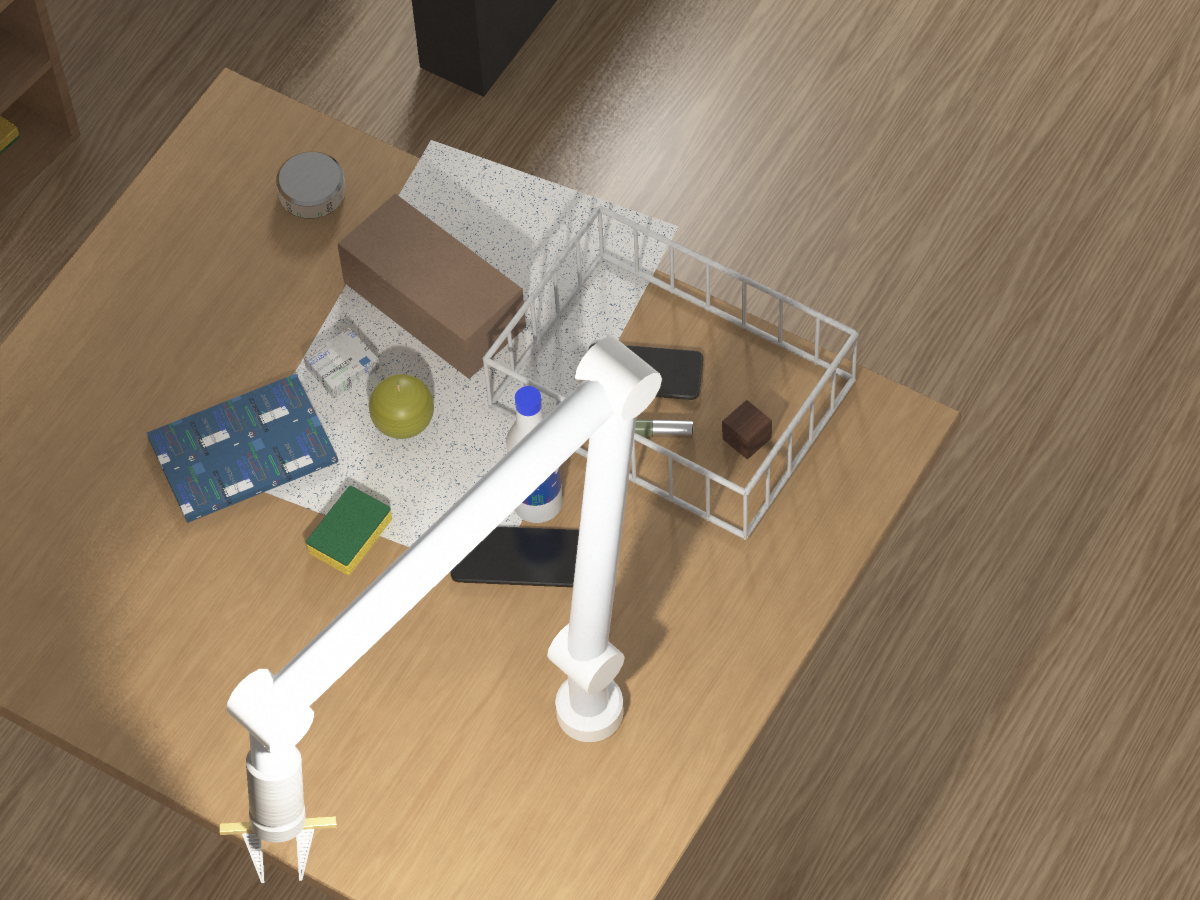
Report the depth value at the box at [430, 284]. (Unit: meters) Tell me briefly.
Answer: Somewhere near 4.11 metres.
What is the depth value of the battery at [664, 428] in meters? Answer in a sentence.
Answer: I'd say 4.07 metres.
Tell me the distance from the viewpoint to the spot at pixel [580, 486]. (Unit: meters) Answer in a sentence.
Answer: The camera is 4.05 metres from the spot at pixel [580, 486].
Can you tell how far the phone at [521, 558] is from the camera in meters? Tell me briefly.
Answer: About 3.99 metres from the camera.
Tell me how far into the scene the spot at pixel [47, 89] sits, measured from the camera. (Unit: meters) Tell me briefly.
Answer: Roughly 5.16 metres.
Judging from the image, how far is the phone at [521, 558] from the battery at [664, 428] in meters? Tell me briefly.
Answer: About 0.24 metres apart.
